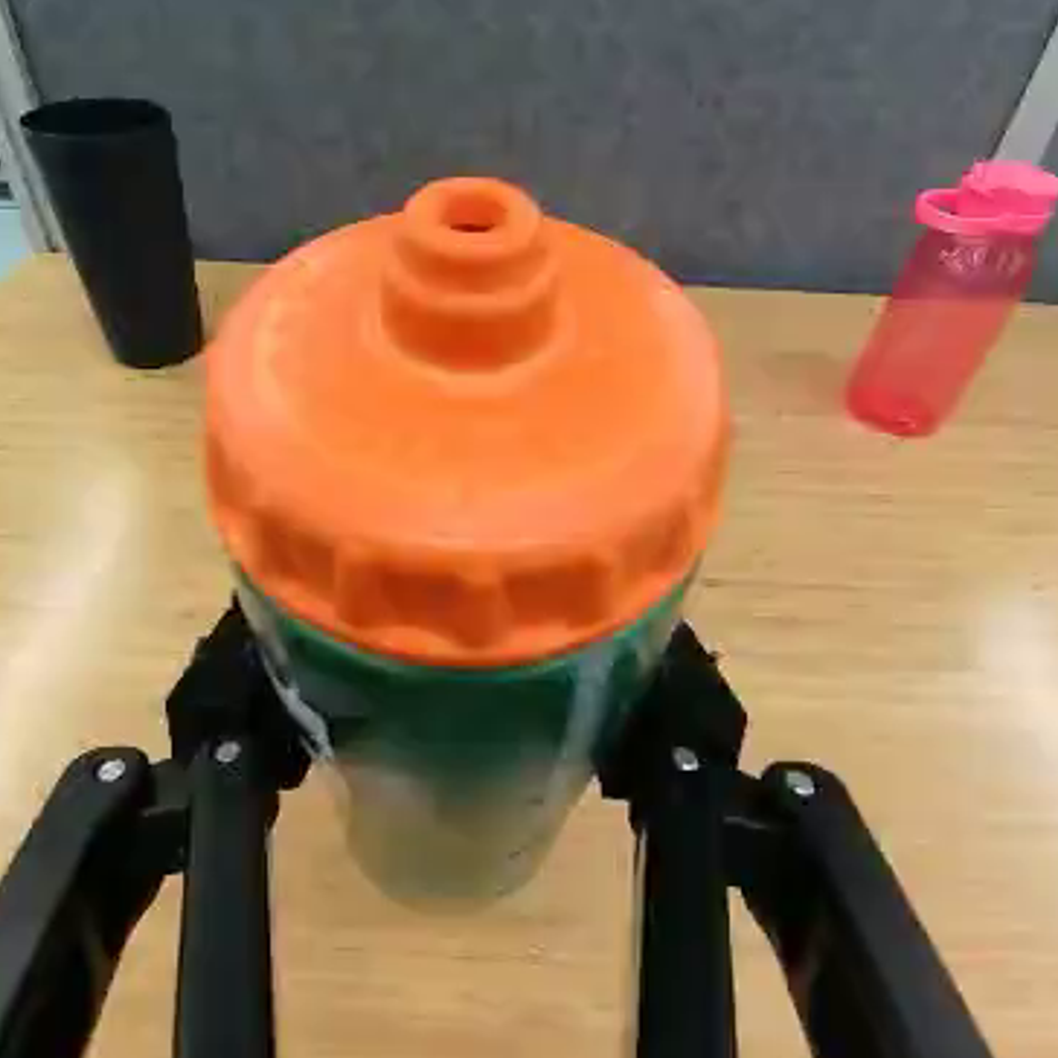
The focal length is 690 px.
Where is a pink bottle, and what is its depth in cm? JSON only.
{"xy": [960, 286], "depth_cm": 40.4}
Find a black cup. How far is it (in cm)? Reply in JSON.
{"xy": [100, 149], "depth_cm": 39.7}
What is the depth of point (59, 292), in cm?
58.0
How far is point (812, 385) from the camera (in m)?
0.52
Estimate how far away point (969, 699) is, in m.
0.32
